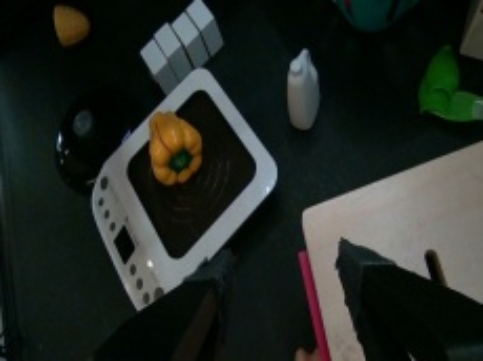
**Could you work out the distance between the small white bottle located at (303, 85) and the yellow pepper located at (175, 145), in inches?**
5.2 in

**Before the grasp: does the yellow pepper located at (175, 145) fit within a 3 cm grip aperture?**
no

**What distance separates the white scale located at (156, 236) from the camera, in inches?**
13.4 in

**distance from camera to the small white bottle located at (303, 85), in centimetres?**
32.5 cm

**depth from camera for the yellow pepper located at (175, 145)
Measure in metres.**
0.312 m

